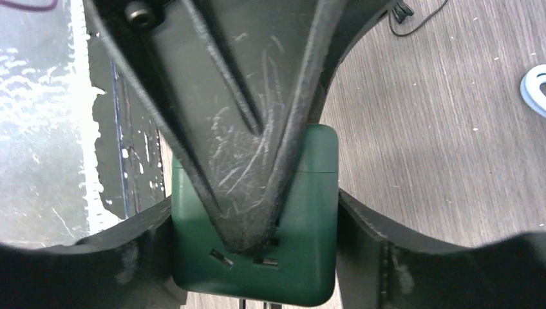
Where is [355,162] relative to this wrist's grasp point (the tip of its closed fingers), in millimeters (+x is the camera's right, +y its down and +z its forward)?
(92, -13, 140)

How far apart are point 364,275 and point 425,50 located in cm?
26.6

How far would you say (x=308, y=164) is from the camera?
0.08 metres

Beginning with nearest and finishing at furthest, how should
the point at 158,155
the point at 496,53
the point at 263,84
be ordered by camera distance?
1. the point at 263,84
2. the point at 496,53
3. the point at 158,155

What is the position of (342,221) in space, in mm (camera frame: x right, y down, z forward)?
(30, 26, 113)

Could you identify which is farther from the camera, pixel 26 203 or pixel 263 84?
pixel 26 203

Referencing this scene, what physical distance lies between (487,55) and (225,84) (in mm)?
293

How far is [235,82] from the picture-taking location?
2.82 inches

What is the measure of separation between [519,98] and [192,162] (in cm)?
30.5

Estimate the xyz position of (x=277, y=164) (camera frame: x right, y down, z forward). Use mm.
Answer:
(2, 2, 74)

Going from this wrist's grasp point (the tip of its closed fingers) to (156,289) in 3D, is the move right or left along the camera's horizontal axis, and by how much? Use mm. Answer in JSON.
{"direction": "left", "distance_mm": 32}

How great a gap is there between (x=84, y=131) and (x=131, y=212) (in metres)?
0.14

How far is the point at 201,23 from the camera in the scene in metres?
0.07

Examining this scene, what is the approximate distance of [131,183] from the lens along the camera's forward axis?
370mm

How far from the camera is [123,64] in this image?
70 millimetres

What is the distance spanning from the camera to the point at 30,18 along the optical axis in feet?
1.44

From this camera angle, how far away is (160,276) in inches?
3.45

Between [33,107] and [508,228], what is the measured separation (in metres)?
0.63

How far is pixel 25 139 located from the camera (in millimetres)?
432

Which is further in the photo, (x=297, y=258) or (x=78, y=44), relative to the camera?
(x=78, y=44)

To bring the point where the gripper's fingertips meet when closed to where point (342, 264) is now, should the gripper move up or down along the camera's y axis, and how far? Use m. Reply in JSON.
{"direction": "down", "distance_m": 0.025}

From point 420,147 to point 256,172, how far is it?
0.813 feet

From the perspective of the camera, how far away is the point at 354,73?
293mm

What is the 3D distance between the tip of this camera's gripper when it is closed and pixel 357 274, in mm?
67

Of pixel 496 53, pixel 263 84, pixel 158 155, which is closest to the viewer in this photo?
pixel 263 84

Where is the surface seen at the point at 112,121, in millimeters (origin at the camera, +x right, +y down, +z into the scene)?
(-216, -50, 382)

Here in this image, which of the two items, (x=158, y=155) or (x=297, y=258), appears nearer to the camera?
(x=297, y=258)
